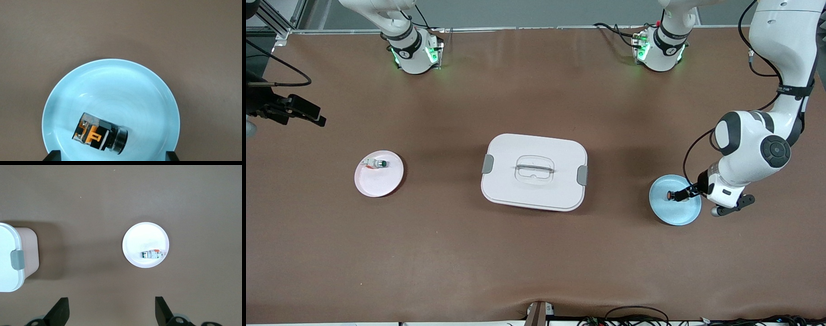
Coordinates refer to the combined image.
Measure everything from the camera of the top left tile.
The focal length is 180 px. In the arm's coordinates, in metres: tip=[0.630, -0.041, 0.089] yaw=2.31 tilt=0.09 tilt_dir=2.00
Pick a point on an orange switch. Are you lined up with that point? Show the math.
Orange switch: at (99, 137)
Where the gripper would land: (112, 137)
Error right in the image ≈ -0.016 m
Error up in the image ≈ 0.001 m
Image right, in the arm's axes = (cos(yaw), sin(yaw)) = (cos(2.31), sin(2.31)) = (-0.674, 0.739)
Image up, in the arm's axes = (-sin(yaw), cos(yaw)) = (-0.739, -0.674)
Move = error right * image right + error up * image up = -0.016 * (-0.674, 0.739) + 0.001 * (-0.739, -0.674) = (0.010, -0.012) m
Goal = tip + move = (0.630, -0.041) + (0.010, -0.012) = (0.640, -0.053) m
Length of the move = sqrt(0.010^2 + (-0.012)^2) = 0.016 m
Lined up (within 0.02 m)? 0.016 < 0.02, so yes
